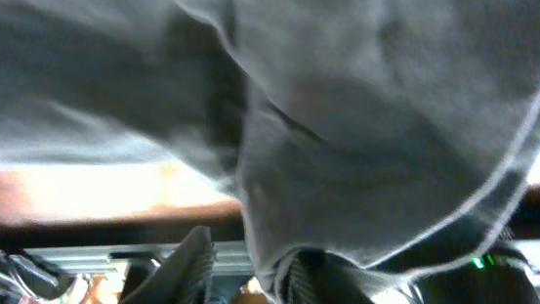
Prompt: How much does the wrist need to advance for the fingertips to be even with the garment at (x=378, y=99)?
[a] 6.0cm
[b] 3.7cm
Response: [a] 6.0cm

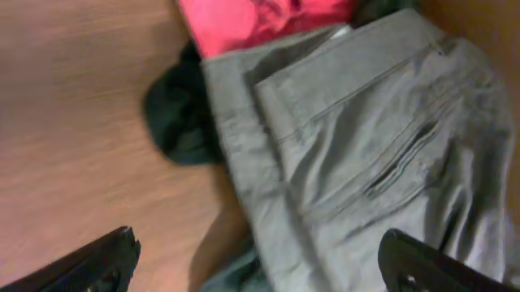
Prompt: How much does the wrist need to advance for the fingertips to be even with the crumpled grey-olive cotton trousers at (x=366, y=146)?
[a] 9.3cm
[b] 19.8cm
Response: [a] 9.3cm

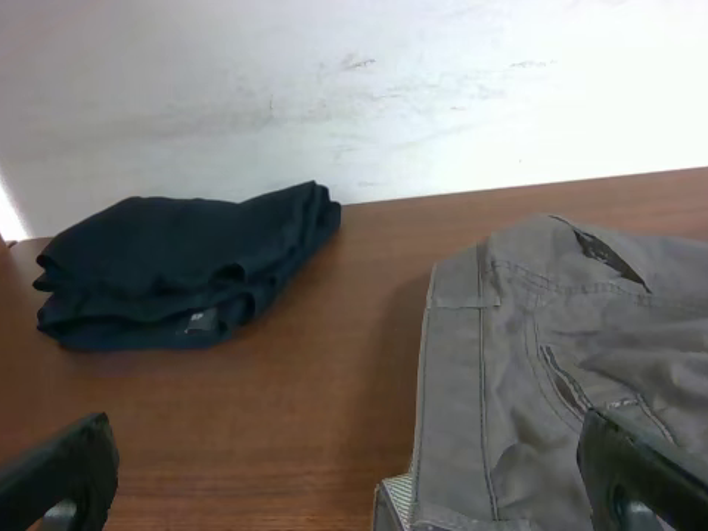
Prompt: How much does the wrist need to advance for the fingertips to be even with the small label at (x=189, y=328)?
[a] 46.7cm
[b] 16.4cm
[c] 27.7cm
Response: [c] 27.7cm

